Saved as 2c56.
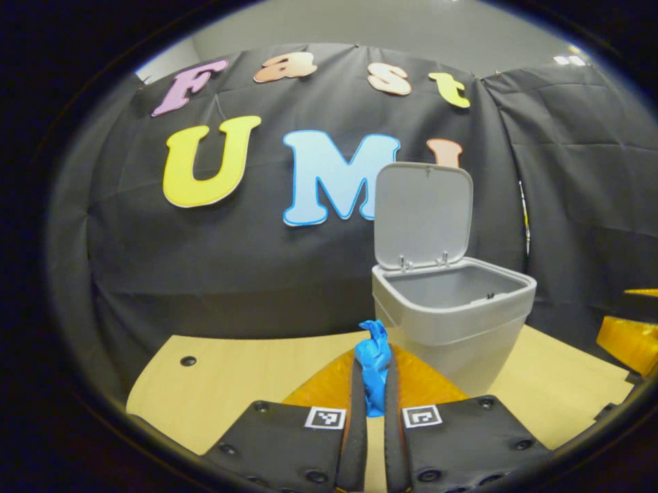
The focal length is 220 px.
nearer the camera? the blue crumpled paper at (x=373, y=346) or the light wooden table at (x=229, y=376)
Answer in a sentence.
The nearer to the camera, of the blue crumpled paper at (x=373, y=346) and the light wooden table at (x=229, y=376), is the blue crumpled paper.
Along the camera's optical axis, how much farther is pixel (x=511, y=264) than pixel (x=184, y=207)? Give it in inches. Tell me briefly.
Relative to pixel (x=184, y=207), pixel (x=511, y=264) is further back by 5.9 inches.
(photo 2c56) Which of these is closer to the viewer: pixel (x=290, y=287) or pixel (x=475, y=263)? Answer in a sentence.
Weighing pixel (x=290, y=287) against pixel (x=475, y=263) for camera distance, the nearer is pixel (x=475, y=263).
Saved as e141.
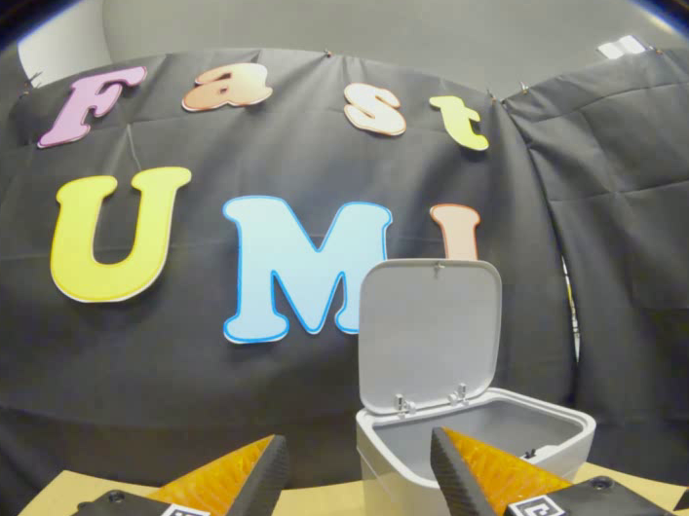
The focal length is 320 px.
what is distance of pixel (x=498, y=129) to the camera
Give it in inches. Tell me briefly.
Pixel (x=498, y=129) has a depth from the camera of 42.8 inches.
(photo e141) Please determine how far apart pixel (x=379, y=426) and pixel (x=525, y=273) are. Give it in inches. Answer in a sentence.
The real-world distance between pixel (x=379, y=426) and pixel (x=525, y=273) is approximately 32.8 inches.
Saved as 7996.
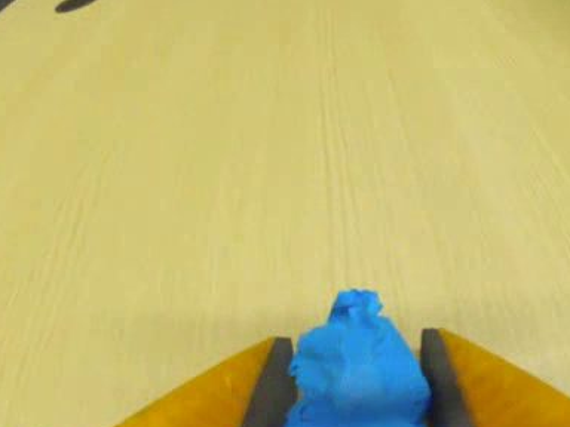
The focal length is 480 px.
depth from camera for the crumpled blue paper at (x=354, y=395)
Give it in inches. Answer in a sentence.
The camera is separated from the crumpled blue paper at (x=354, y=395) by 4.7 inches.
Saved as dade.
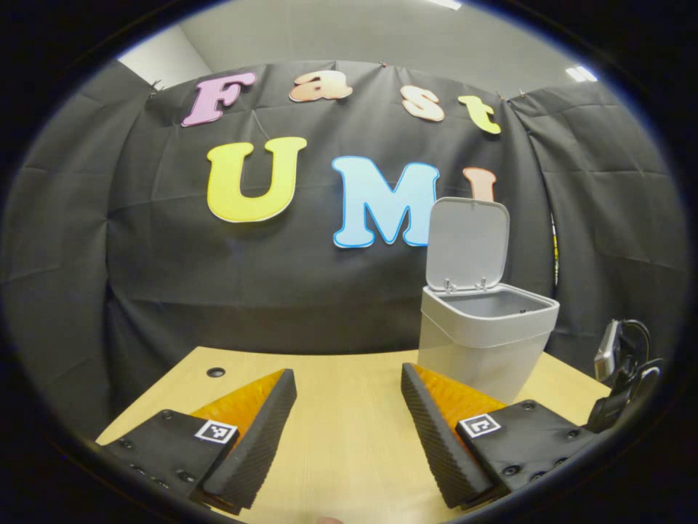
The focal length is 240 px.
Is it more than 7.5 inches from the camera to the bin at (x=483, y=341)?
Yes.
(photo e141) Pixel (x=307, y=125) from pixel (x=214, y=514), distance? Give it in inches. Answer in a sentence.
The vector from pixel (x=307, y=125) to pixel (x=214, y=514) has a length of 35.6 inches.
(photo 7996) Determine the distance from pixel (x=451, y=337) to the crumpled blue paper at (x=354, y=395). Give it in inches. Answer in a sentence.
The distance from pixel (x=451, y=337) to the crumpled blue paper at (x=354, y=395) is 1.6 inches.
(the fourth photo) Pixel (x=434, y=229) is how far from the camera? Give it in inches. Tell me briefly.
The photo places pixel (x=434, y=229) at a depth of 17.0 inches.
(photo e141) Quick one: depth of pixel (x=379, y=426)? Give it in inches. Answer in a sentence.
Judging by eye, pixel (x=379, y=426) is 11.8 inches from the camera.
